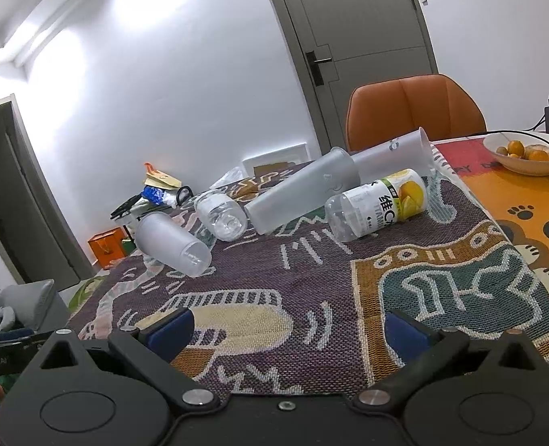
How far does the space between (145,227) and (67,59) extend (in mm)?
2474

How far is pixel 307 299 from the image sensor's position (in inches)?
12.18

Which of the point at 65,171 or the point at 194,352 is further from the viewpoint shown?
the point at 65,171

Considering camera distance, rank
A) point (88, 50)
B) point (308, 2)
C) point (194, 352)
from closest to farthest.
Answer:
point (194, 352) < point (308, 2) < point (88, 50)

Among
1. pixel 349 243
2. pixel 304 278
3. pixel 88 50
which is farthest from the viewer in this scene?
pixel 88 50

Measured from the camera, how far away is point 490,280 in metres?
0.225

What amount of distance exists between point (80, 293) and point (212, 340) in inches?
107.88

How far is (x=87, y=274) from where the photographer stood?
8.601ft

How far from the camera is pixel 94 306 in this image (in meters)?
0.454

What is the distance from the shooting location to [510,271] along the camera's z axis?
0.213 meters

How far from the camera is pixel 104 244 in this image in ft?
8.045

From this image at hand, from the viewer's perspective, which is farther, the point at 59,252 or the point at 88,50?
the point at 59,252

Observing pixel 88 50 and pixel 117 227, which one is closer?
pixel 88 50

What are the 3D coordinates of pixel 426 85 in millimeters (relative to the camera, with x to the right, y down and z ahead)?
(498, -466, 836)

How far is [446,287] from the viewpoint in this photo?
9.68 inches

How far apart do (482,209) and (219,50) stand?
1888mm

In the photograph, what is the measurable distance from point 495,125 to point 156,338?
1473mm

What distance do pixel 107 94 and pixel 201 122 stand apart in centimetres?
86.0

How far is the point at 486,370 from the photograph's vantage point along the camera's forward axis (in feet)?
0.178

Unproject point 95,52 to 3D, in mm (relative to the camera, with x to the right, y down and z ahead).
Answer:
(-1421, -1364, 1778)

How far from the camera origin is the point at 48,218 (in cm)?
232.8

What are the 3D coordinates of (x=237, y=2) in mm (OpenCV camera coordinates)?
(-254, -1413, 1536)

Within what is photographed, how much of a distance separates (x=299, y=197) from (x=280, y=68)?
5.102 feet
